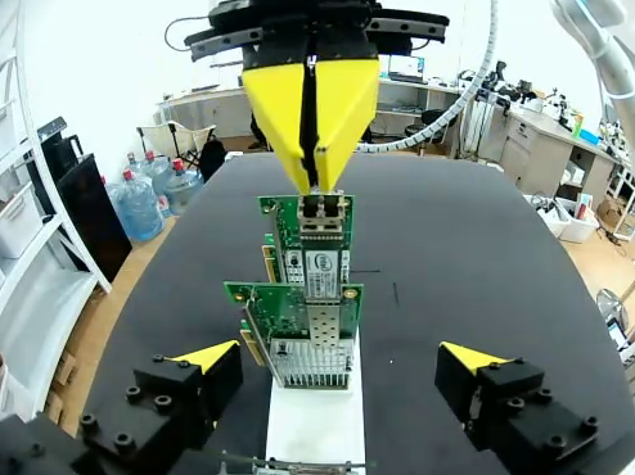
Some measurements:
Say whether the point at (x=113, y=212) is located less than 2 meters from the camera that shot this. Answer: Yes
which is nearer, the point at (x=230, y=57) or the point at (x=526, y=241)
Use a full sentence. Answer: Looking at the point at (x=230, y=57) and the point at (x=526, y=241), the camera sits closer to the point at (x=526, y=241).
How far into the scene is the point at (x=498, y=120), counting from the camera? Tell me briefly. Answer: The depth of the point at (x=498, y=120) is 1.68 meters.
I'd like to know which is nearer the camera: the point at (x=125, y=179) or the point at (x=212, y=267). Use a full sentence. Answer: Checking the point at (x=125, y=179) against the point at (x=212, y=267), the one with less depth is the point at (x=212, y=267).
How much distance lies between the point at (x=498, y=120) and the point at (x=184, y=117), point to point? Use a full sentence. Answer: The distance of the point at (x=498, y=120) from the point at (x=184, y=117) is about 3.12 meters.
What's the distance to the point at (x=184, y=117) from the camera position? Use a full sentence. Answer: The point at (x=184, y=117) has a depth from the camera of 2.59 meters.
Please determine how far apart the point at (x=526, y=241) and the point at (x=212, y=267) are. Use a full sentence. Answer: The actual distance between the point at (x=526, y=241) and the point at (x=212, y=267) is close to 0.49 meters.
Let me check the distance from the point at (x=230, y=57) to the point at (x=113, y=212). Use a full sentence. Answer: The direct distance between the point at (x=230, y=57) and the point at (x=113, y=212) works out to 2.20 meters.
